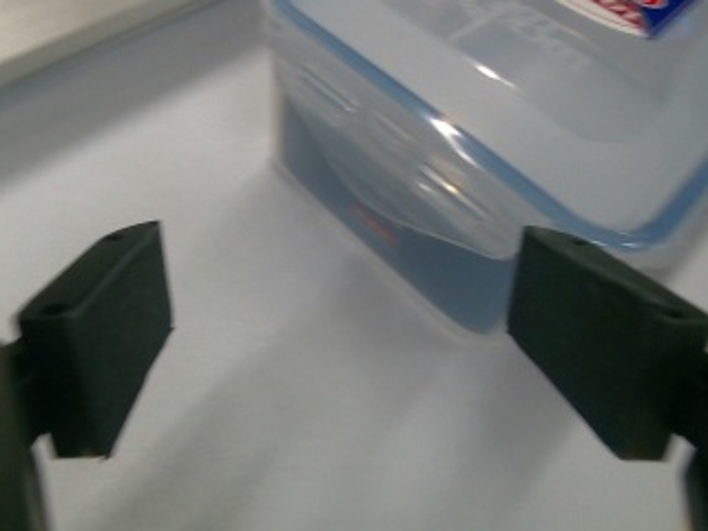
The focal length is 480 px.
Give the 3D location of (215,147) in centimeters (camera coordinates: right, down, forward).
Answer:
(-5.5, -4.7, 18.5)

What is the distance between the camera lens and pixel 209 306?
150 mm

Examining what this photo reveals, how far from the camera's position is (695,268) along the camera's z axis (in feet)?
0.66

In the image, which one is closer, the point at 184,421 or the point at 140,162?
the point at 184,421

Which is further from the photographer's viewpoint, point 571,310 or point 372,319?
point 372,319

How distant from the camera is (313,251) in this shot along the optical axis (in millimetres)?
169

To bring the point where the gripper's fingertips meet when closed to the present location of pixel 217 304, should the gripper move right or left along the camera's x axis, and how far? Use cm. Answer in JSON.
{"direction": "left", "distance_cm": 4.3}

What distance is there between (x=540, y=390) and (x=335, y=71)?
0.381 ft

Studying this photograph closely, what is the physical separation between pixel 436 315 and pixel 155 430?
3.74 inches

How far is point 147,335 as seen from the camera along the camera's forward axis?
8.8 cm

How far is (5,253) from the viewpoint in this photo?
5.72 inches

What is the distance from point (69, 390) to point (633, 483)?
0.16 m

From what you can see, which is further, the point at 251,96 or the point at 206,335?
the point at 251,96

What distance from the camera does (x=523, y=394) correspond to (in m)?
0.16

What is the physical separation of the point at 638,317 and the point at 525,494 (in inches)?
3.39

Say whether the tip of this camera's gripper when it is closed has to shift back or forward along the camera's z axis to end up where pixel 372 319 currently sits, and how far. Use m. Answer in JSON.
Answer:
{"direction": "forward", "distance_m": 0.048}

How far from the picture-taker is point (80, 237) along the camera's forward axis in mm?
153

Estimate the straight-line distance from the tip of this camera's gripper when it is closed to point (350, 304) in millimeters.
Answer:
51

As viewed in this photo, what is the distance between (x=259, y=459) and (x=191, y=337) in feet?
0.14

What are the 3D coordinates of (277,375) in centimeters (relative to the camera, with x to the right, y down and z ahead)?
(-2.3, 3.3, 14.4)

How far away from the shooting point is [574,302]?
0.294ft

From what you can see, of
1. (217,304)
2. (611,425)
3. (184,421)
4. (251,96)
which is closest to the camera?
(611,425)

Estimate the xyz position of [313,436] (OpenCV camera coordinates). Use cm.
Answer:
(-1.2, 4.9, 13.7)

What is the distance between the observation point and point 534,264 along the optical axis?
0.10 m

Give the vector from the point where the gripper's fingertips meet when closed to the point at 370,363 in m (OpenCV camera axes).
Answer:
(0.006, 0.029, 0.040)

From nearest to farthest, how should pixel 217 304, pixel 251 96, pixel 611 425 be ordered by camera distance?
pixel 611 425
pixel 217 304
pixel 251 96

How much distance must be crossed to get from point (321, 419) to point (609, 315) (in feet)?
0.28
